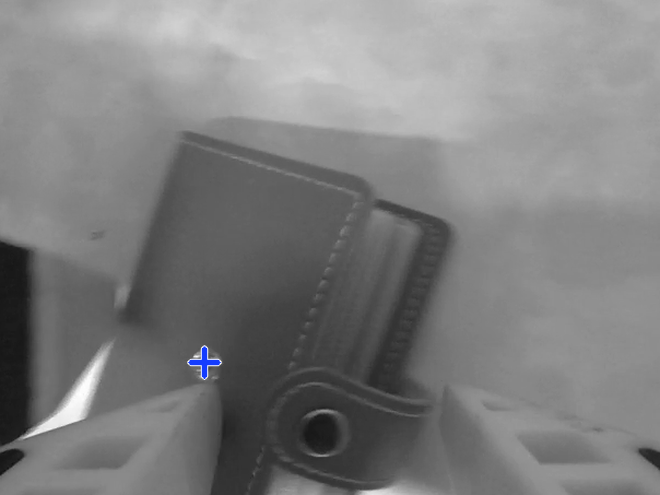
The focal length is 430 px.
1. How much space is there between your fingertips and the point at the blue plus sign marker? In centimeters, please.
3 cm.
